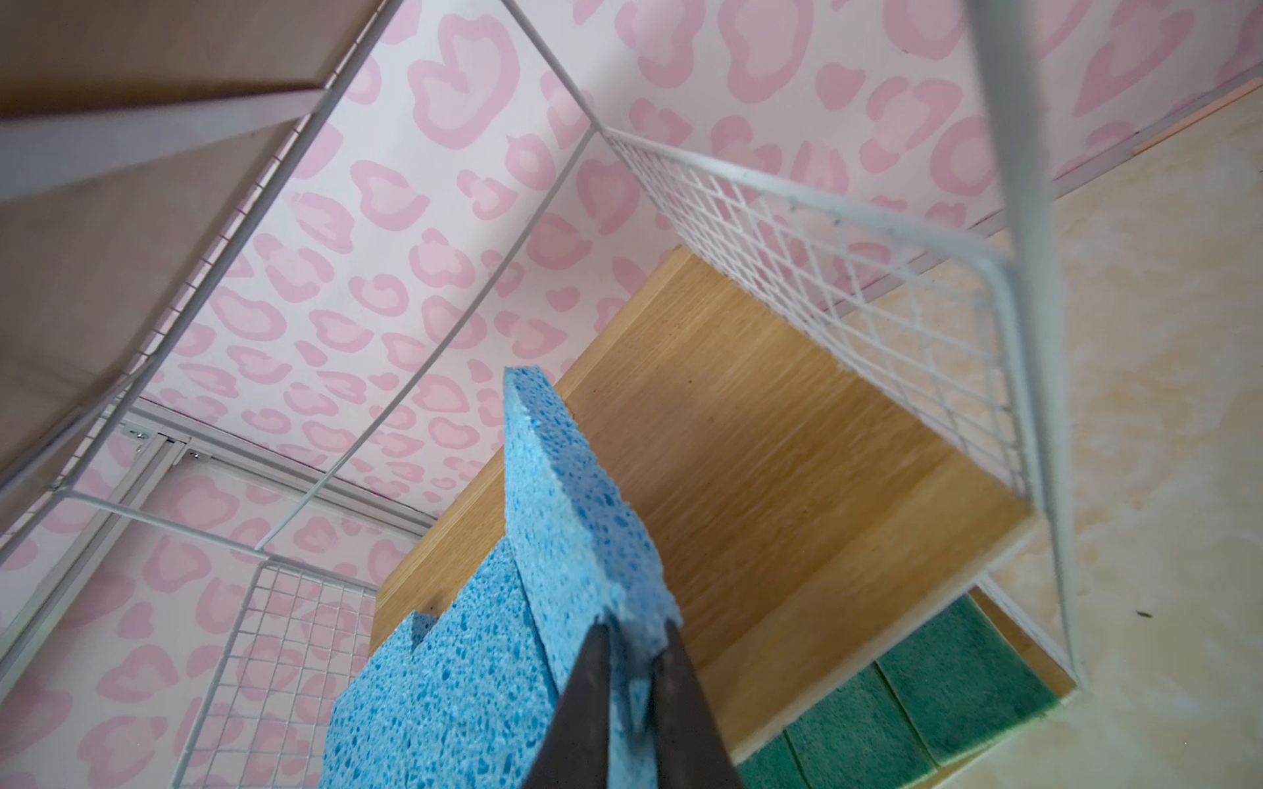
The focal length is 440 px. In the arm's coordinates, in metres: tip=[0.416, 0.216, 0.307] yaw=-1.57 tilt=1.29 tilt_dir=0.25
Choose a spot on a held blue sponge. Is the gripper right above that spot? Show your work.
Held blue sponge: pixel (568, 492)
Spot straight below the gripper: (729, 682)
Offset right in the picture ~ -0.005 m
Offset up in the picture ~ 0.031 m
Picture right, in the arm's axes = (cos(yaw), sin(yaw)) = (cos(-1.57), sin(-1.57)) = (0.001, -1.000)
Picture up, in the arm's axes = (-sin(yaw), cos(yaw)) = (1.000, 0.001)
Move = offset right * picture right + offset up * picture up = -0.005 * (0.001, -1.000) + 0.031 * (1.000, 0.001) = (0.031, 0.005) m
New position = tip + move = (0.416, 0.216) + (0.031, 0.005) = (0.447, 0.221) m
Length of the move = sqrt(0.031**2 + 0.005**2) = 0.031 m
Lined up (within 0.02 m)? 0.031 >= 0.02, so no
